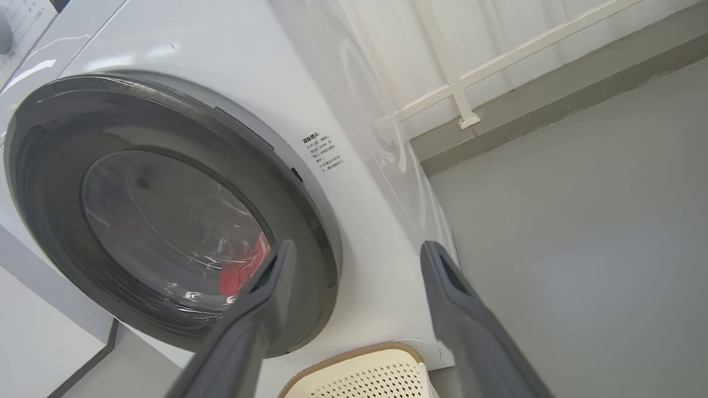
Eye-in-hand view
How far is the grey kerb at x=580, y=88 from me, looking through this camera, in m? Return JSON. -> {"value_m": 1.046}
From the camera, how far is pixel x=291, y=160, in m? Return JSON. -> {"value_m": 0.362}
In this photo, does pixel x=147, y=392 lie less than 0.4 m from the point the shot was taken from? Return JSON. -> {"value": false}
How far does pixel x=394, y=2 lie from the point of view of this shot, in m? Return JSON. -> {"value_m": 1.173}
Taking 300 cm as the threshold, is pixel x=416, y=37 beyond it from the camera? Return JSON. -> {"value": false}
